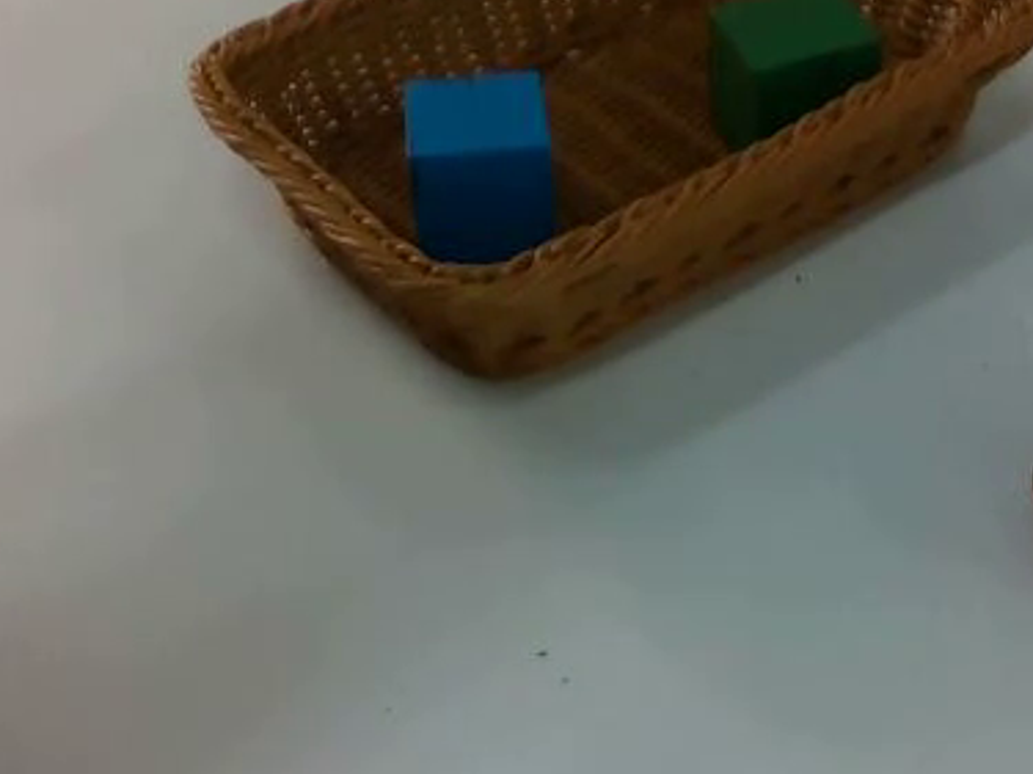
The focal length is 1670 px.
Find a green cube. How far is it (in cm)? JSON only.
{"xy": [789, 48], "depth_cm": 61.5}
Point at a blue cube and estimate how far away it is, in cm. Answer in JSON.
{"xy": [475, 130], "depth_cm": 58.8}
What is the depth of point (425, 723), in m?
0.492
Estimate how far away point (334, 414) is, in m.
0.582
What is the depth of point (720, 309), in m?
0.613
